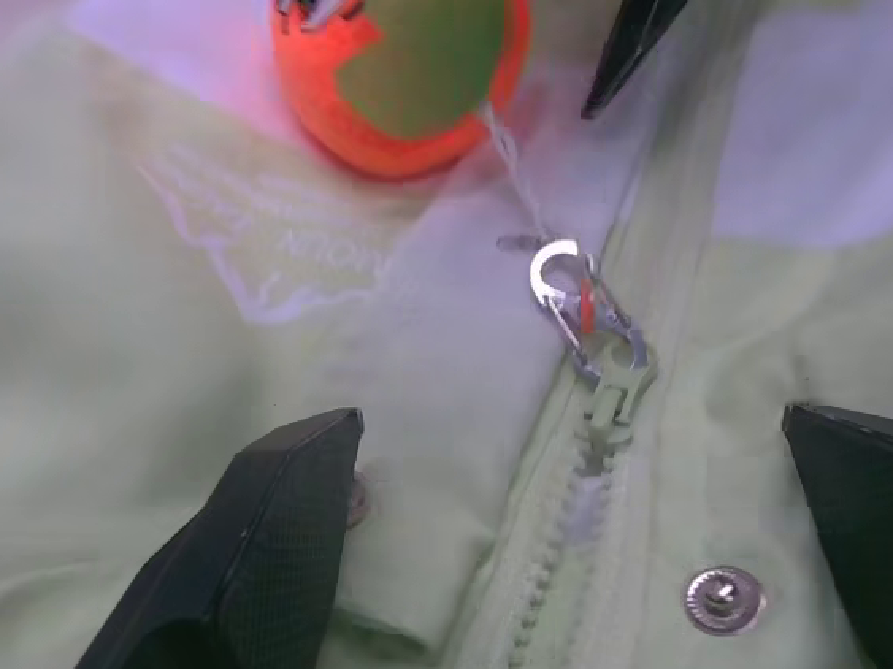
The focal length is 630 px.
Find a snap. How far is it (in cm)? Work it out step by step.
Pixel: (725, 596)
Opposite edges: (684, 600), (763, 600)
Size in the image = 763 - 684 = 79 px
Actual size ~ 1.1 cm
Depth = focal length * actual size / size in the image = 630 * 1.1 / 79 = 8.8 cm
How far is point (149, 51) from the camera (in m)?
0.14
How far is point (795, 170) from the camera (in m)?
0.13
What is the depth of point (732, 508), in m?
0.10
